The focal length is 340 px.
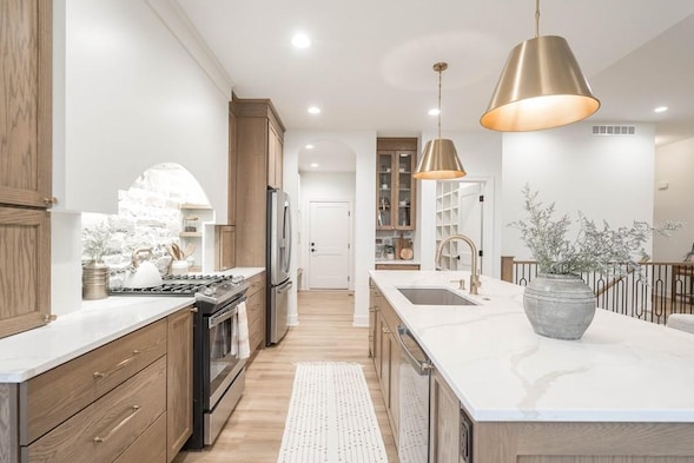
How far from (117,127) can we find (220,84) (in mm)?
1606

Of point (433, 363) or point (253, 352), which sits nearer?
point (433, 363)

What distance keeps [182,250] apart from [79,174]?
1577 mm

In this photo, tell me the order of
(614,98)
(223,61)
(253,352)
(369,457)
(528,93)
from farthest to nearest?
(614,98) → (253,352) → (223,61) → (369,457) → (528,93)

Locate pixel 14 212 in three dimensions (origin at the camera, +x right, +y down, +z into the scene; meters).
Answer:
(-1.21, -0.07, 1.23)

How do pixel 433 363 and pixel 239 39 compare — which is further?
pixel 239 39

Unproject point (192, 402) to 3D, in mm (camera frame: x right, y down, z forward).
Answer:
(-883, 979, 1912)

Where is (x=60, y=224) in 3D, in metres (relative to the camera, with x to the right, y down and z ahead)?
(-1.28, -0.03, 1.50)

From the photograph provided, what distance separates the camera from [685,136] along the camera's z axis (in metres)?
5.90

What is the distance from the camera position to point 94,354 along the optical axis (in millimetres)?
1186

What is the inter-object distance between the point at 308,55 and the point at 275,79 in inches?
23.2

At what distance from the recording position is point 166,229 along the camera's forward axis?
2.76 m

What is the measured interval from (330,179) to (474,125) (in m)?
3.96

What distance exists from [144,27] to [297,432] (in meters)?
2.59

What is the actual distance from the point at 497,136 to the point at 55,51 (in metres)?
4.85

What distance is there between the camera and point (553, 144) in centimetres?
522

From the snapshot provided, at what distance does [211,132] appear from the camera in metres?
2.89

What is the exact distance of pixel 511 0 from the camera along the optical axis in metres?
2.10

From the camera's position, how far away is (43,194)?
133 cm

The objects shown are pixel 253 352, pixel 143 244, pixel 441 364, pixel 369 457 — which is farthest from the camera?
pixel 253 352

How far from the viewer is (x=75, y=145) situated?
143cm

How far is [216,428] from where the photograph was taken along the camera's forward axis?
2016mm

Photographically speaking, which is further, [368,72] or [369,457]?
[368,72]
